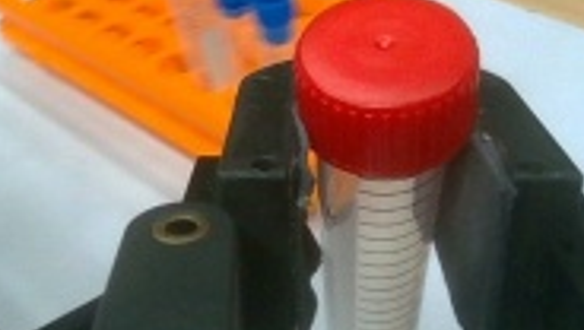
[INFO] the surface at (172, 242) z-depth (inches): 3
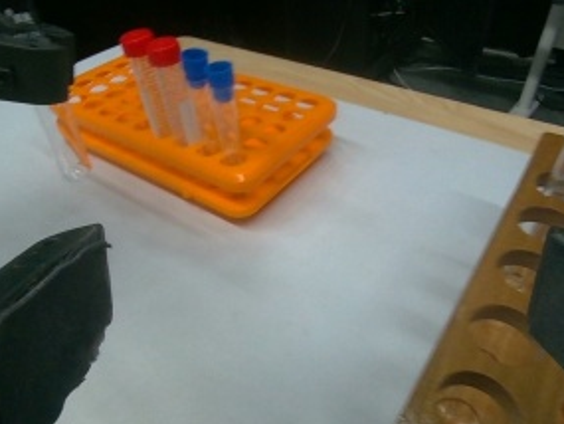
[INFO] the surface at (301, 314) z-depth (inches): 10
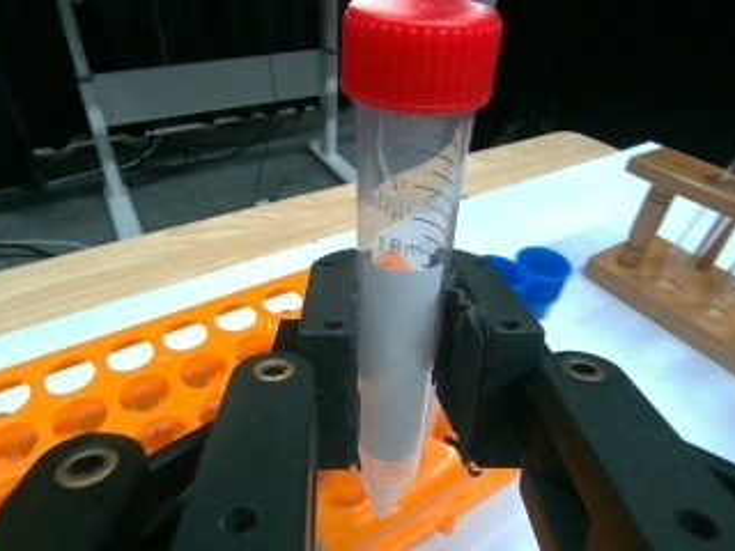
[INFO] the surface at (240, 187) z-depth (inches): 66
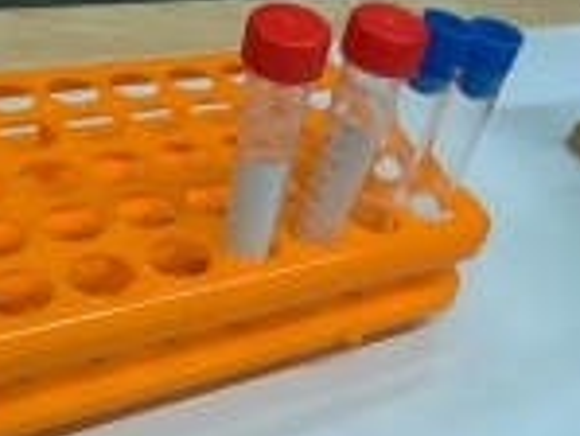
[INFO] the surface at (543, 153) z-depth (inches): 17
